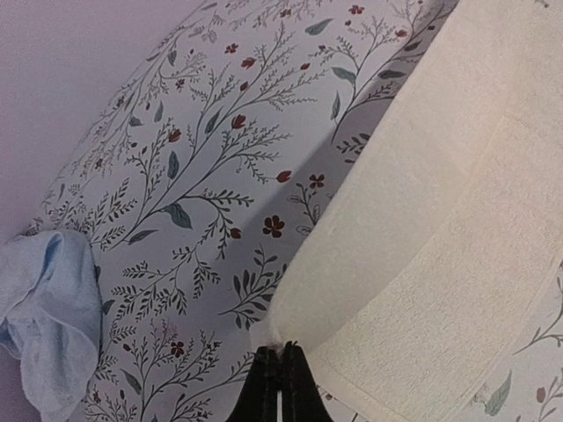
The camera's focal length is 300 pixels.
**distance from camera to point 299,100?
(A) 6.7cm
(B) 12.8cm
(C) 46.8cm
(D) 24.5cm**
D

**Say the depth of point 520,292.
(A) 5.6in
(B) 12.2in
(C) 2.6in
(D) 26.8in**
A

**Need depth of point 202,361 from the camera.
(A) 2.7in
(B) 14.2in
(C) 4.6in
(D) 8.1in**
D

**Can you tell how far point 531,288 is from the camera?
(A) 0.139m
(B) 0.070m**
A

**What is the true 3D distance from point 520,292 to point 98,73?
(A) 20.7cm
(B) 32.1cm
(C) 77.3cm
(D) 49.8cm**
D

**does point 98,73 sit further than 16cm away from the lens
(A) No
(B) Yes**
B

